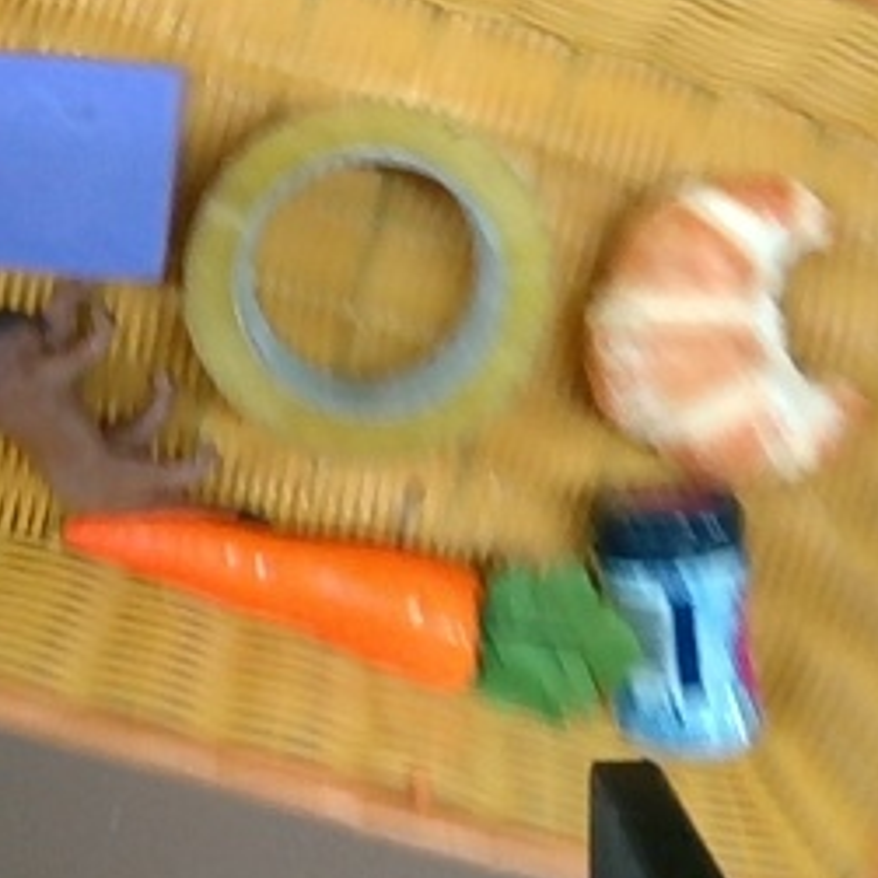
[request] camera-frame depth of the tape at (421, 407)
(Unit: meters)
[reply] approximately 0.449 meters
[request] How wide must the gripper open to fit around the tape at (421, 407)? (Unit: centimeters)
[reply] approximately 11.7 centimeters
